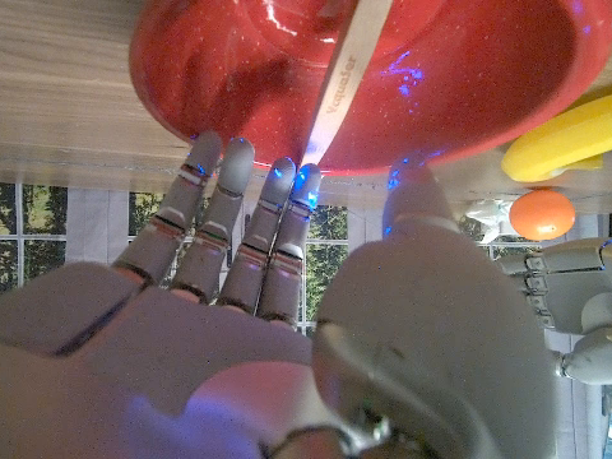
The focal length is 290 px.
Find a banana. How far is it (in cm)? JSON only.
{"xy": [590, 128], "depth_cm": 19.1}
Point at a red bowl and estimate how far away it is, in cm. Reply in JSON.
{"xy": [245, 70], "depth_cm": 15.3}
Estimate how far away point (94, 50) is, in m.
0.176
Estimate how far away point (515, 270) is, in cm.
33.8
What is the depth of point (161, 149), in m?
0.360
